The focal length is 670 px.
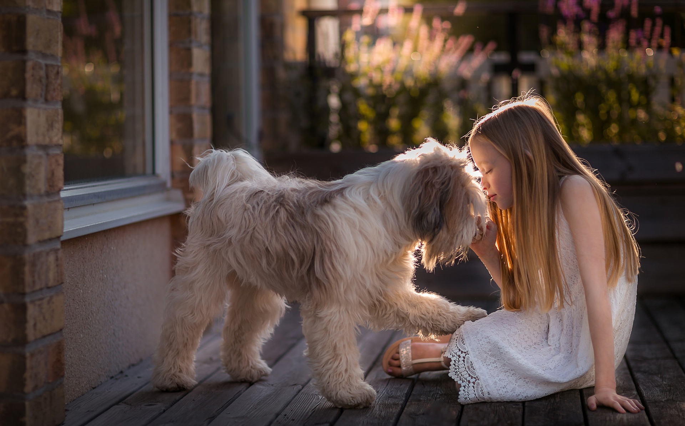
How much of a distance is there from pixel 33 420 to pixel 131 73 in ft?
8.08

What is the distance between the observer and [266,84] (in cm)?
596

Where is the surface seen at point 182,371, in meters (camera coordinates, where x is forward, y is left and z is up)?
(3.10, 0.75, -0.74)

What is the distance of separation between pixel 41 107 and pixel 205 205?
0.82 m

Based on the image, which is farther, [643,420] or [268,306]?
[268,306]

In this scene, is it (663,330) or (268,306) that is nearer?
(268,306)

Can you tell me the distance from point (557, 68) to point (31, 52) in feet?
14.6

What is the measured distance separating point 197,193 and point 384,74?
7.92 feet

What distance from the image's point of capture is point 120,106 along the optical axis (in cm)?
484

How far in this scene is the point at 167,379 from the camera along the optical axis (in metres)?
3.09

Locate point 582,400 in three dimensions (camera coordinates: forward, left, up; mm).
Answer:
(2840, -1023, -800)

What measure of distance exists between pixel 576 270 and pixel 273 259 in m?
1.34

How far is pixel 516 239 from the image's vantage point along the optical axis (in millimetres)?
2908

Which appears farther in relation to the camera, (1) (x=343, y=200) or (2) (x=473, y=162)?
(2) (x=473, y=162)

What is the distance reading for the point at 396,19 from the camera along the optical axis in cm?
573

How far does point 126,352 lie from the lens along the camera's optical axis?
139 inches

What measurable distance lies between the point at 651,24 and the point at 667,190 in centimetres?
155

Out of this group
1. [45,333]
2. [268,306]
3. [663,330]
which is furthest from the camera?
[663,330]

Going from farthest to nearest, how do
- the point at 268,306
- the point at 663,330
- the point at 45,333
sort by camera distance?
the point at 663,330, the point at 268,306, the point at 45,333

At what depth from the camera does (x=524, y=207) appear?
2859 millimetres

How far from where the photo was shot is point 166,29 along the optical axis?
3.98 meters

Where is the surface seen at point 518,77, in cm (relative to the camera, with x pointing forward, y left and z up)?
(577, -152, 117)

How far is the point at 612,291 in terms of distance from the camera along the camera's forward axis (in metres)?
2.92
